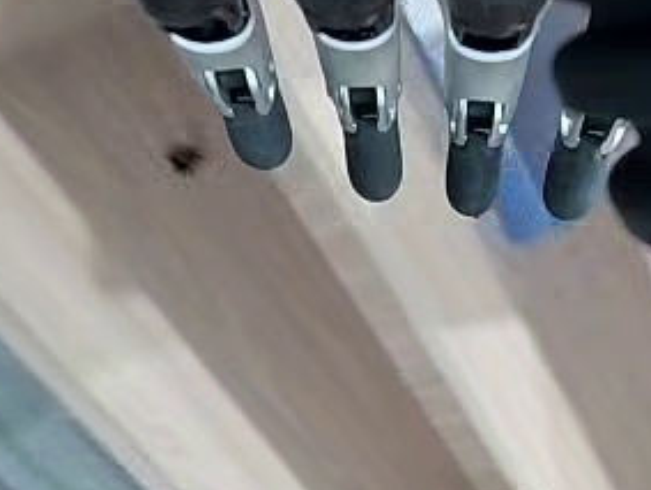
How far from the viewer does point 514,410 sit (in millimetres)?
457

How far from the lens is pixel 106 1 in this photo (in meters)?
0.596

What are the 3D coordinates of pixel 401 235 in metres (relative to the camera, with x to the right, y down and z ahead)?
(0.045, -0.005, 0.422)

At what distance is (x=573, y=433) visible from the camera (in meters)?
0.502

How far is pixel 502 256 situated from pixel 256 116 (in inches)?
13.92

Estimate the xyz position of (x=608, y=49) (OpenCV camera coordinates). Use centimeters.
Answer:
(2.7, -1.8, 6.9)

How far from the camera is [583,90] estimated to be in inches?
2.89

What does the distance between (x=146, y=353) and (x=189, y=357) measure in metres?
0.046

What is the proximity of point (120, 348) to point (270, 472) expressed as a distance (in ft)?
0.677

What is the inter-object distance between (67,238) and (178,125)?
181mm

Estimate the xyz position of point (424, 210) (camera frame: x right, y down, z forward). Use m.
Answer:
(0.060, -0.021, 0.441)

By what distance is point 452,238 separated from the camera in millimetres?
454

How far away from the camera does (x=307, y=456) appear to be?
0.802 meters

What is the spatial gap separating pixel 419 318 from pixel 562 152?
265 mm

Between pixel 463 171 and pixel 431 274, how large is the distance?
0.252m

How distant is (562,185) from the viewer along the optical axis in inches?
6.82

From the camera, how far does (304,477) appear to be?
31.18 inches

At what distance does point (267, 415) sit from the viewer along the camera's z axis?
0.780 m
